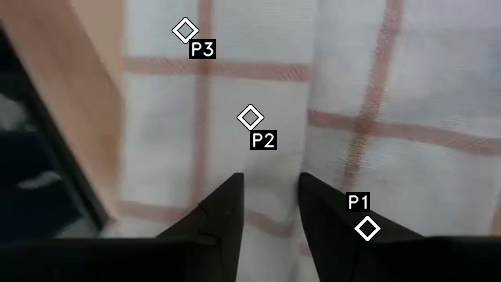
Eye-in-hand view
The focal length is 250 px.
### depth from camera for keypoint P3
11.3 cm.

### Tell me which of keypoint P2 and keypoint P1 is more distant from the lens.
Keypoint P2, by depth.

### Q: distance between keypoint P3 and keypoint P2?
Roughly 4.9 cm.

